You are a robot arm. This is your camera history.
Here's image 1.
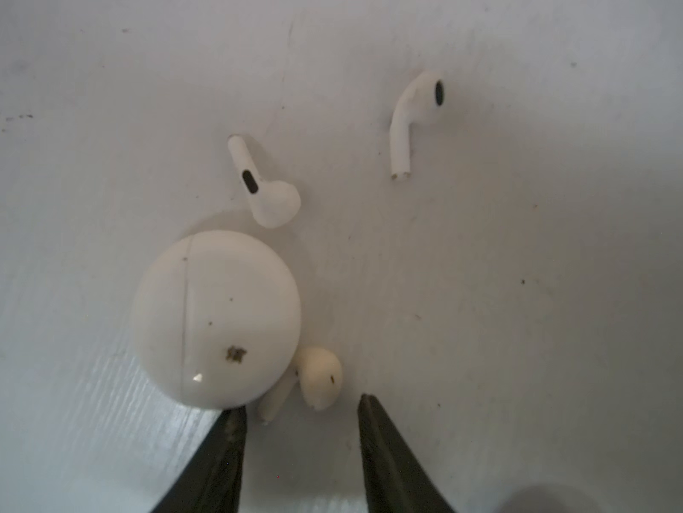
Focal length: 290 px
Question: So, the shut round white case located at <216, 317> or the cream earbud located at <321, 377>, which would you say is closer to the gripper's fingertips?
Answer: the cream earbud

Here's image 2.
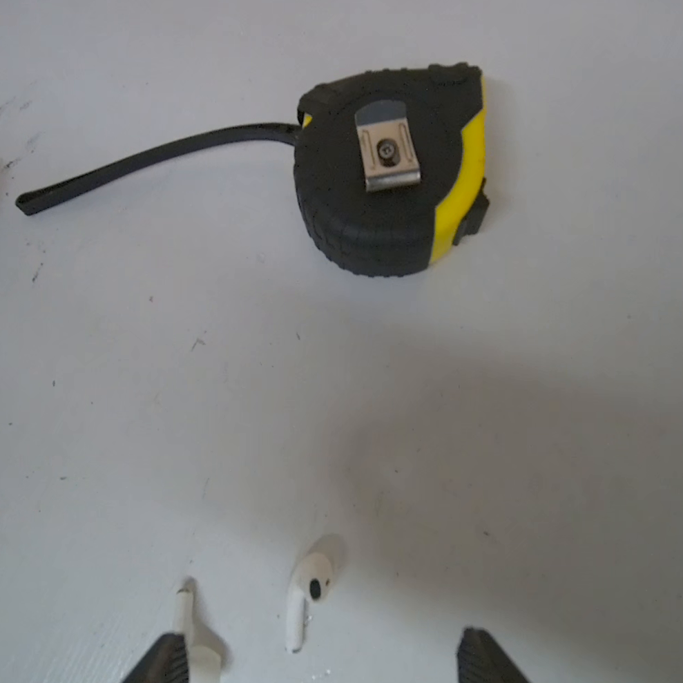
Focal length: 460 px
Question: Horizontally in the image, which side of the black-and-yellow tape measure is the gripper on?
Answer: left

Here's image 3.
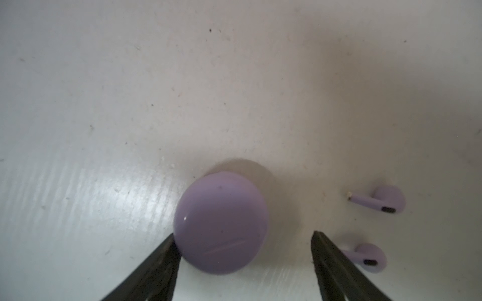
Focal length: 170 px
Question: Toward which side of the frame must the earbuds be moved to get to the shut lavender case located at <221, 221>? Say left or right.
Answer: left

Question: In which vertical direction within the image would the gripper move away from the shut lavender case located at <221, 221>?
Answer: down

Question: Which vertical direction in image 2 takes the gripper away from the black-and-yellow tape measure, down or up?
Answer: down

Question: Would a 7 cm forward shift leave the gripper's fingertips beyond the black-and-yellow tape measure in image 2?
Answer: no

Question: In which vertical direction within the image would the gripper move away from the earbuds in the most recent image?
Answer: down

